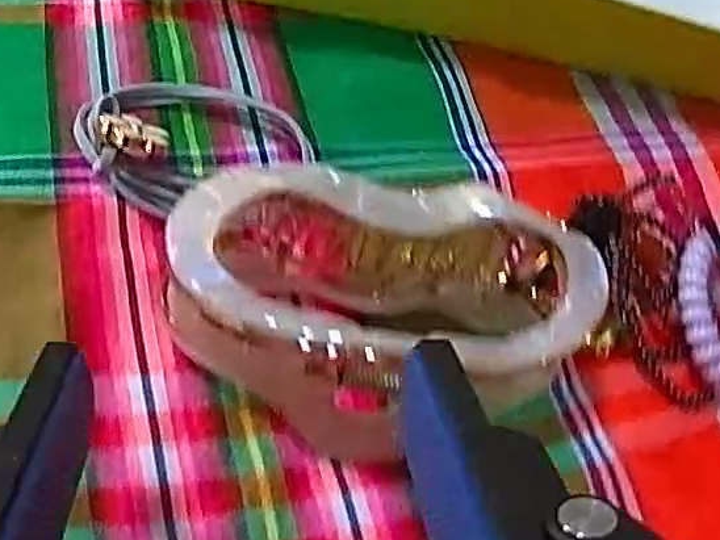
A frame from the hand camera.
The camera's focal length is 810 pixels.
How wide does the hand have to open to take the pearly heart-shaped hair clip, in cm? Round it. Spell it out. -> six centimetres
